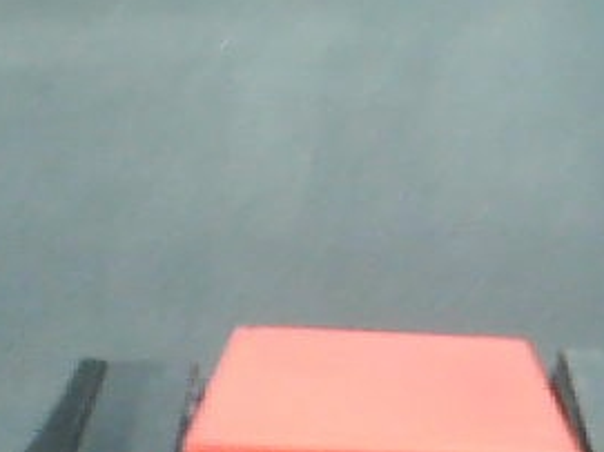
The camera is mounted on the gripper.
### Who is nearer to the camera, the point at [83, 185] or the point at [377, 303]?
The point at [377, 303]

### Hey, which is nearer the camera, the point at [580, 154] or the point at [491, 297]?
The point at [491, 297]

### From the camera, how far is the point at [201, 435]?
Approximately 9.2 cm

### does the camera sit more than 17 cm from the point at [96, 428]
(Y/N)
N

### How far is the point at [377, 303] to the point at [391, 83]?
Approximately 19.3 cm

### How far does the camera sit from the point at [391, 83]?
Approximately 64.4 cm

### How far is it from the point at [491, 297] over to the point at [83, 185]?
Approximately 22.4 cm

